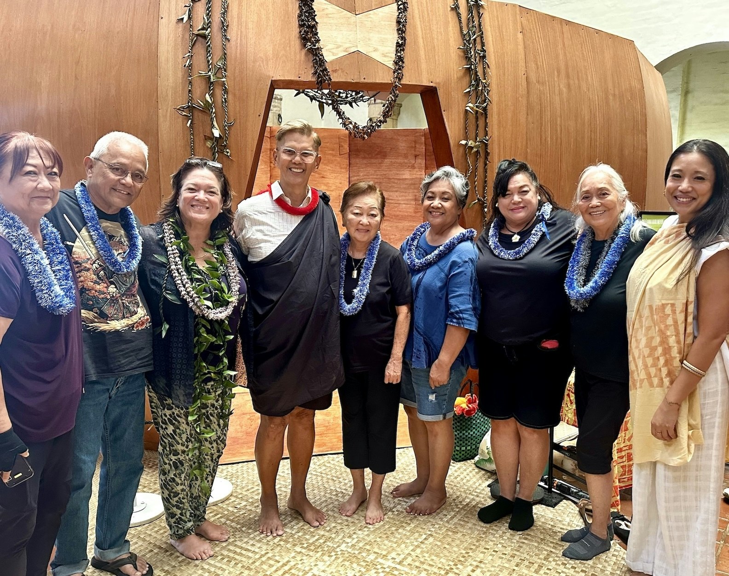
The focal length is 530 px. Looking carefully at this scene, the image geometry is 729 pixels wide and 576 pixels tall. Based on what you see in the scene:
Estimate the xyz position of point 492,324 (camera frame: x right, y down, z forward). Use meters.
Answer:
(0.51, 0.15, 2.12)

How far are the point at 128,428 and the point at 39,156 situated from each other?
93 cm

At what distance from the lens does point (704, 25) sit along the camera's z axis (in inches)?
230

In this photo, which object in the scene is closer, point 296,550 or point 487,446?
point 296,550

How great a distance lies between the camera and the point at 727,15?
5.71 meters

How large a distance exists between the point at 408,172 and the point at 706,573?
3.83 metres

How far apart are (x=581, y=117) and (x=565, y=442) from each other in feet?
6.52

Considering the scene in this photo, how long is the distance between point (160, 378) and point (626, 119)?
324cm

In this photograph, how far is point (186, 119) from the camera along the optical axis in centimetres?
277

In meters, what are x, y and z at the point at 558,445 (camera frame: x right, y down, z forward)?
(0.97, 0.79, 2.64)

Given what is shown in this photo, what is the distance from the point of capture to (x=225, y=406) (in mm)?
1993

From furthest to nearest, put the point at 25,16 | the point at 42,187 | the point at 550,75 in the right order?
the point at 550,75 > the point at 25,16 > the point at 42,187

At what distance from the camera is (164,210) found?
1.90 metres

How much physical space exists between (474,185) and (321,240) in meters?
1.41

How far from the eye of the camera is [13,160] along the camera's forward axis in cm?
130

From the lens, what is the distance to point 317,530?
2.22 metres

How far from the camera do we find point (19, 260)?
129 centimetres

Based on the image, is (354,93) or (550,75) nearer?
(550,75)

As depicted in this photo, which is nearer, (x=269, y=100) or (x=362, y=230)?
(x=362, y=230)

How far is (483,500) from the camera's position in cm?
248

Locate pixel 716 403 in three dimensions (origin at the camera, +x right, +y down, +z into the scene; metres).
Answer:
(1.11, 0.36, 1.66)

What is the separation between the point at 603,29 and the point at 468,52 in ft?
14.5

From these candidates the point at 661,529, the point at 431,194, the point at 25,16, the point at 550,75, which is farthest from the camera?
the point at 550,75
